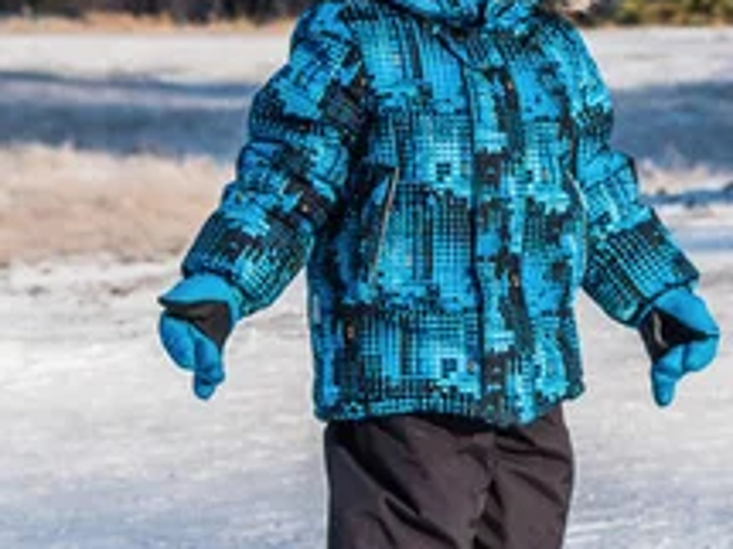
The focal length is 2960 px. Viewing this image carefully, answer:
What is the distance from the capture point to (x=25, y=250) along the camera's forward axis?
1490 cm

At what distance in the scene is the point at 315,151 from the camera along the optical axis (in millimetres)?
4050

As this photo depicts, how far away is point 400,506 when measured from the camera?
4.07 m

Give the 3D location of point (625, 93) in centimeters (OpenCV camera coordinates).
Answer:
(217, -152, 2474)

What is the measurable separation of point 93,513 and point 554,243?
2985 millimetres

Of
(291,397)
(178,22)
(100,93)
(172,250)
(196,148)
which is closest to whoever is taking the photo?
(291,397)

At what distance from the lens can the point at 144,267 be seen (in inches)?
492

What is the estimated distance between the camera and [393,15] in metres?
4.12

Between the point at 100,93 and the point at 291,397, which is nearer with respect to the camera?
the point at 291,397

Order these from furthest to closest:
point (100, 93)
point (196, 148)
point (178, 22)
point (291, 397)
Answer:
point (178, 22)
point (100, 93)
point (196, 148)
point (291, 397)

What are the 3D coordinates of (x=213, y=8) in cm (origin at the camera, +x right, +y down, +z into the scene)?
(-283, -492, 5497)

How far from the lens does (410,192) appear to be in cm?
406

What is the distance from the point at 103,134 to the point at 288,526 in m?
15.3

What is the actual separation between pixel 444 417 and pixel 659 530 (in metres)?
2.47

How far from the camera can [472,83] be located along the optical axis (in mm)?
4084

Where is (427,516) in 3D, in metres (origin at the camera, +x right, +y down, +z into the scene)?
(0.08, 0.33, 4.05)

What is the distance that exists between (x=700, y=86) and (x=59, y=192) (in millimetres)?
9151

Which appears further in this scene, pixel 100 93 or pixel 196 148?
pixel 100 93

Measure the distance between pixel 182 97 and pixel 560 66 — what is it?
21666mm

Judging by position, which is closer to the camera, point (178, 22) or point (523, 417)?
point (523, 417)

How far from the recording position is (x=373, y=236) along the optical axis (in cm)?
405

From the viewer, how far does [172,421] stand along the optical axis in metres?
8.32

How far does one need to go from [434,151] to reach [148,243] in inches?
426
